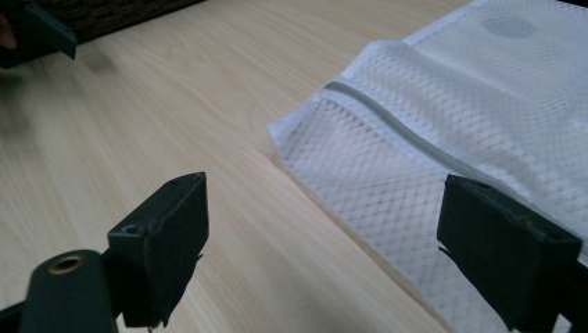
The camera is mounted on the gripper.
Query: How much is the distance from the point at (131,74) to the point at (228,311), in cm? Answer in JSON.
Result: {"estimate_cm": 24.3}
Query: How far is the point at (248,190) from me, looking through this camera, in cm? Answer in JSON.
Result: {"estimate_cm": 19.0}
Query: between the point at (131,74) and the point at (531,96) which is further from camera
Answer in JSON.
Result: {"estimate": "point at (131,74)"}
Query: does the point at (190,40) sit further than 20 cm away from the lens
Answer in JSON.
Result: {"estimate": true}
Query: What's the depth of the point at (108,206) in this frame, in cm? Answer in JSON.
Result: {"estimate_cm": 18.8}
